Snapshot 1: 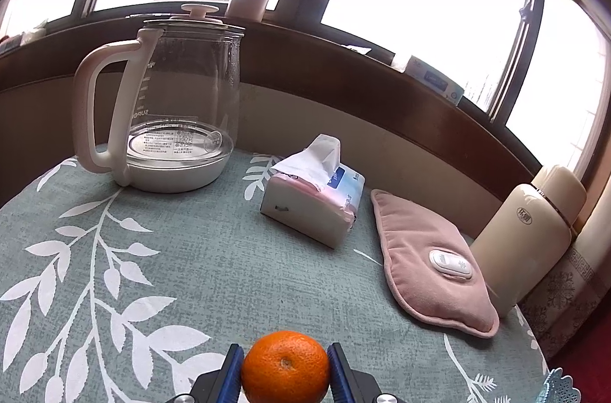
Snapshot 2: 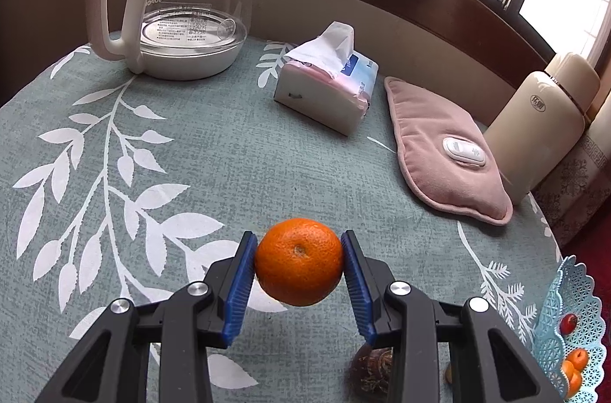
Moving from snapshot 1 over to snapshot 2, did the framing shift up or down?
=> Down
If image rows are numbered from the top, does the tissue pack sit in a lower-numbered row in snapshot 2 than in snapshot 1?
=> Yes
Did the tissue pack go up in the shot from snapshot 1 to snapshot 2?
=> Yes
